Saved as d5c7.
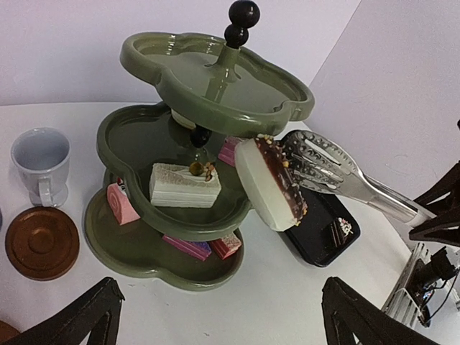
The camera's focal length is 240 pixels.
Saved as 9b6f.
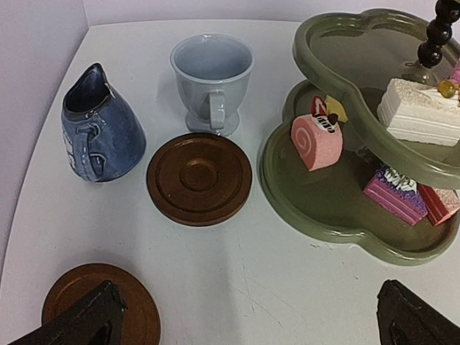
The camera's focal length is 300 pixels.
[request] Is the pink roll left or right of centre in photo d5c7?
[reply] Left
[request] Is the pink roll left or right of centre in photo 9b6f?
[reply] Right
